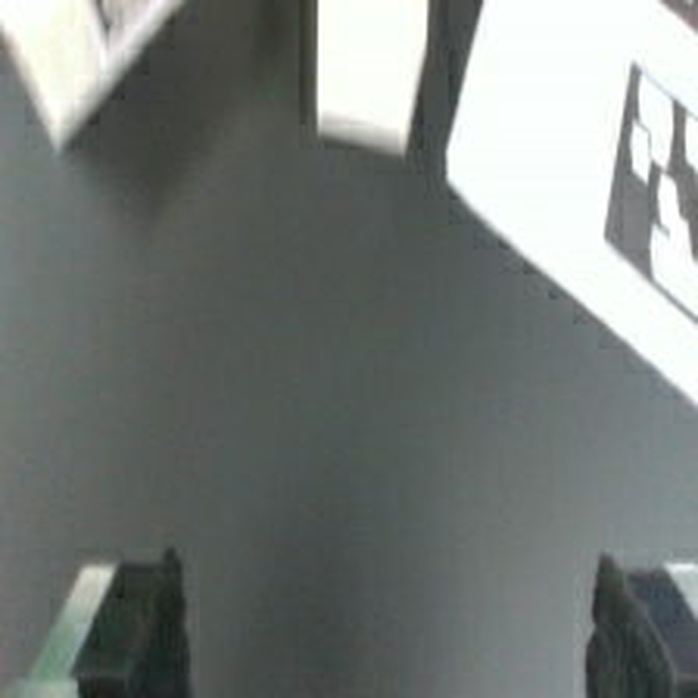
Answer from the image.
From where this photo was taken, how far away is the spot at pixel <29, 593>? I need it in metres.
The camera is 0.141 metres from the spot at pixel <29, 593>.
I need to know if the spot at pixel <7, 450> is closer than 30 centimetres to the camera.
Yep
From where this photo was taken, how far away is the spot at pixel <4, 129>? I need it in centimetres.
Looks like 16.0 centimetres.
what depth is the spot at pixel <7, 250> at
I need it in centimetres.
The depth is 15.5 centimetres.
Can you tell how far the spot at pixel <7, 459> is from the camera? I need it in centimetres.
I'd say 14.5 centimetres.
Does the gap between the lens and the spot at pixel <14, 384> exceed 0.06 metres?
Yep
